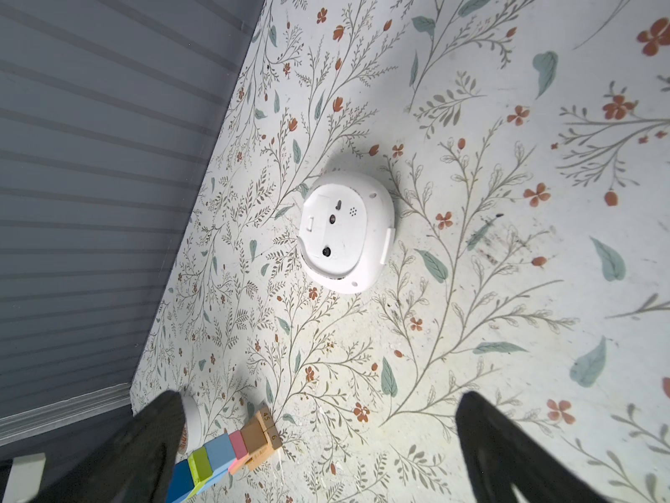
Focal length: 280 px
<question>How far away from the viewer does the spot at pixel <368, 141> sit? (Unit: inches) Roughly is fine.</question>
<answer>11</answer>
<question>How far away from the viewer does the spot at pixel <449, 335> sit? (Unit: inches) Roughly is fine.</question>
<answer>9</answer>
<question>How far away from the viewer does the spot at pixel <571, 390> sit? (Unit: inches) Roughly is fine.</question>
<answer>7</answer>
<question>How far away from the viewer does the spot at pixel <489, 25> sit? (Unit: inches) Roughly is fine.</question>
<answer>9</answer>
